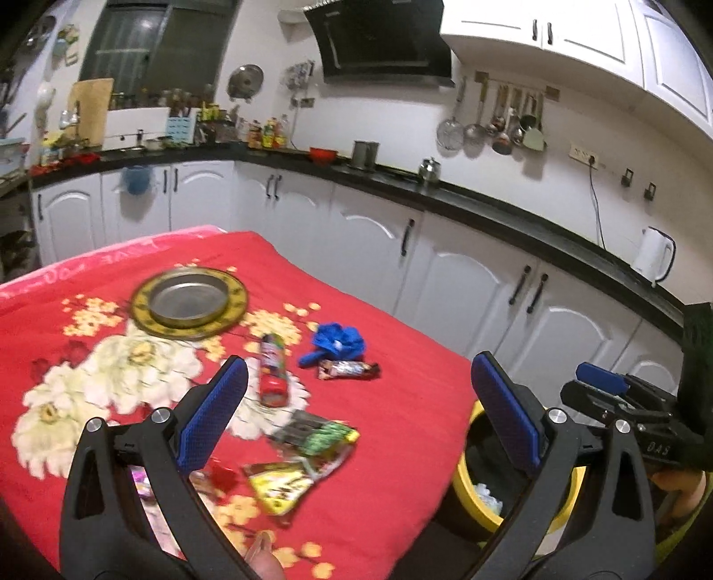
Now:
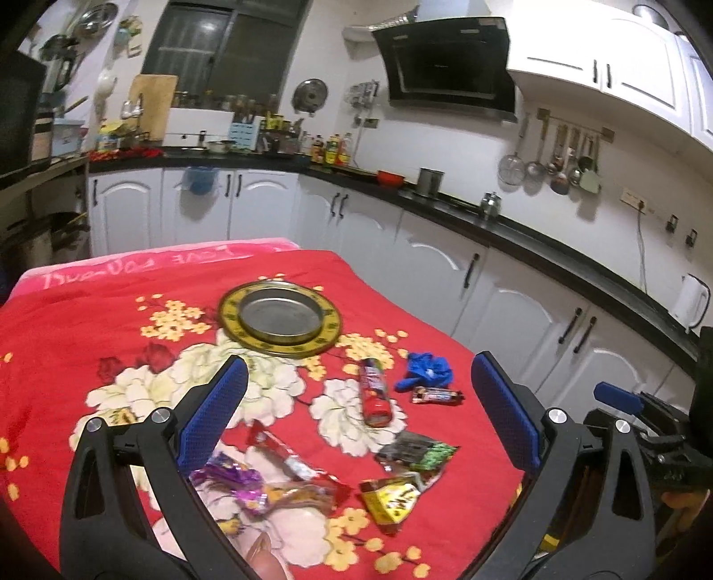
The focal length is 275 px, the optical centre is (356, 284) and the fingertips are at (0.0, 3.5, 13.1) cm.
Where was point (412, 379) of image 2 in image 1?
[316, 353]
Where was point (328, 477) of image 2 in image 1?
[213, 461]
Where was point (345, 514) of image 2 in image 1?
[233, 502]
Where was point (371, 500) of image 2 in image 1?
[252, 488]
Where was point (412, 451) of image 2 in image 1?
[299, 433]
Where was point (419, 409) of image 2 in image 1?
[325, 386]
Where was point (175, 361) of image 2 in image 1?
[89, 354]
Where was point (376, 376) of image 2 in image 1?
[272, 352]
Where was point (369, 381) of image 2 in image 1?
[265, 358]
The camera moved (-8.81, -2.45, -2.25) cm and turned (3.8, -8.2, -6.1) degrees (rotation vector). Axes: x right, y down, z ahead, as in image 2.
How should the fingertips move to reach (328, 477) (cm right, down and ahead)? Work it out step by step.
Same point in image 1: (213, 461)
Lens distortion: too large to triangulate
Estimated depth ≈ 19.7 cm
Right of the camera ≈ -2.5 cm
Down from the camera ≈ 16.9 cm
Offset = (right, down, depth) - fingertips = (-2.5, 16.9, 19.7) - (0.0, 3.5, 13.1) = (-2.5, 13.4, 6.6) cm
Between the fingers? no
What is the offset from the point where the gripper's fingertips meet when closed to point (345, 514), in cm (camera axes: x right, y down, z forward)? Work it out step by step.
Same point in image 1: (233, 502)
Lens distortion: too large to triangulate
Estimated depth ≈ 18.0 cm
Right of the camera ≈ -1.0 cm
Down from the camera ≈ 20.4 cm
Offset = (right, down, depth) - fingertips = (-1.0, 20.4, 18.0) - (0.0, 3.5, 13.1) = (-1.0, 16.9, 4.9) cm
Between the fingers? no
